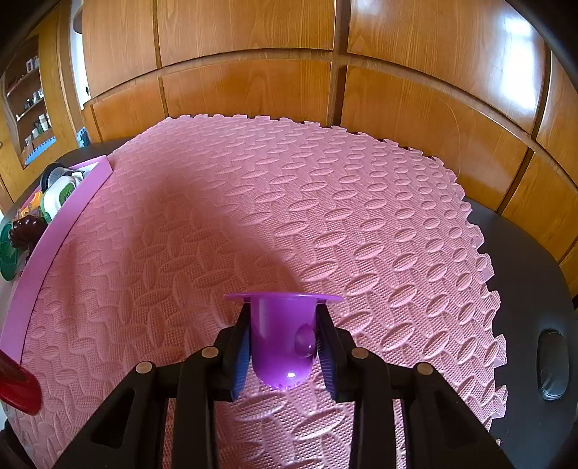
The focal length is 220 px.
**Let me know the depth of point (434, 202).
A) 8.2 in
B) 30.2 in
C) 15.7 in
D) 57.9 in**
A) 8.2 in

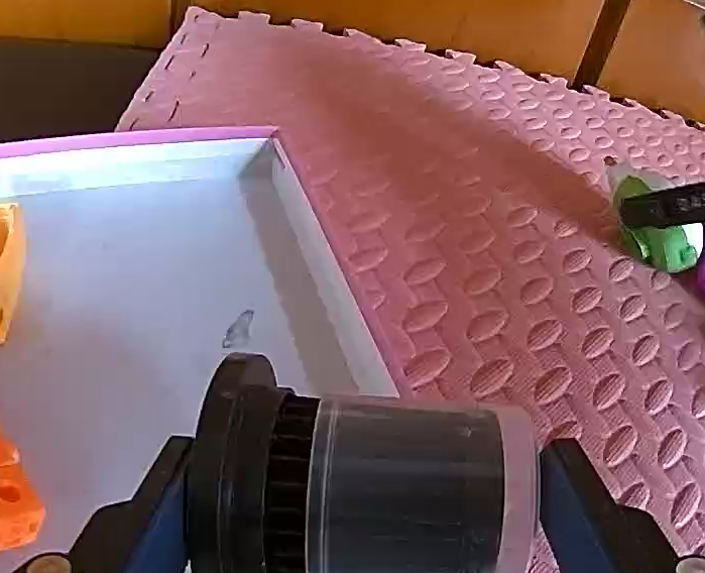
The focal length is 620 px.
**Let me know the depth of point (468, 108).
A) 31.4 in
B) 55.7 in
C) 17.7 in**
C) 17.7 in

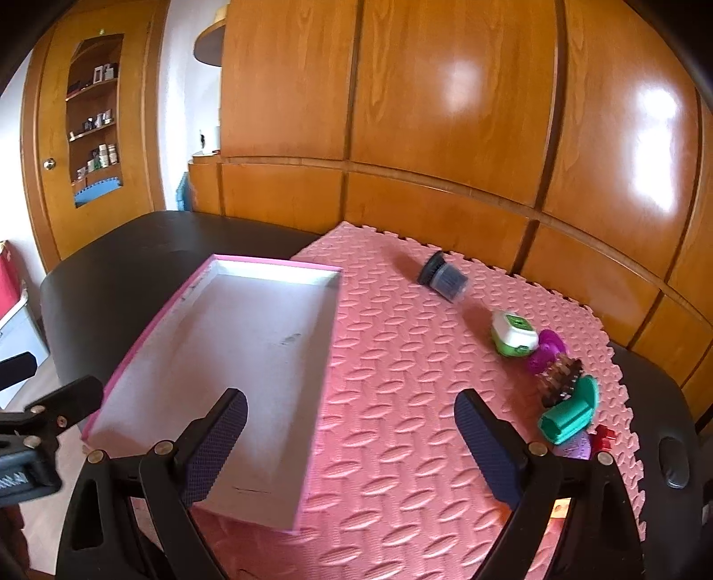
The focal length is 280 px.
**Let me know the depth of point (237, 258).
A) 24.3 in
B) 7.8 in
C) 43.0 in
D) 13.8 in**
D) 13.8 in

